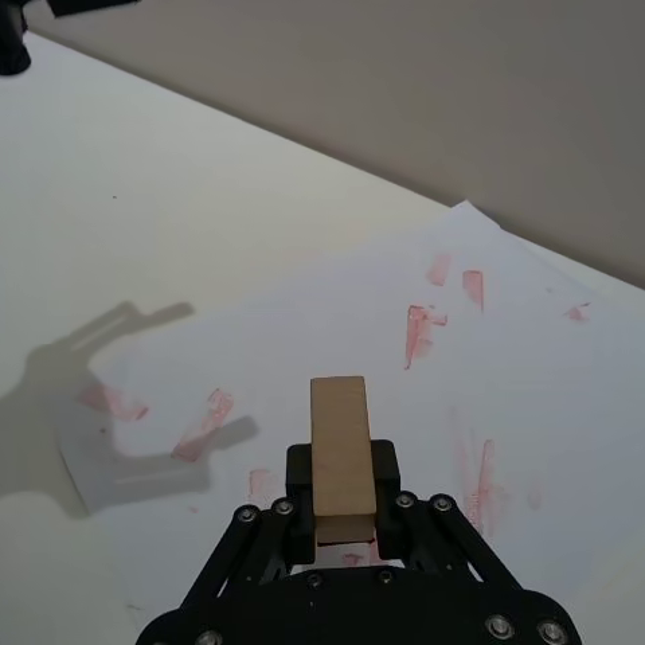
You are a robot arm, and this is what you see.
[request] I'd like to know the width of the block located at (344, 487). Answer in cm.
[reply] 1.7 centimetres.
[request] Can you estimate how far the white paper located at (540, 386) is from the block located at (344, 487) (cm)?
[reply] 16.7 centimetres.
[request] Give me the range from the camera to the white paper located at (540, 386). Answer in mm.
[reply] 279 millimetres.
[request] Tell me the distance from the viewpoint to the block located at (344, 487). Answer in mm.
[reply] 152 millimetres.
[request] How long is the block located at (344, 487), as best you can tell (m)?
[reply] 0.050 metres.
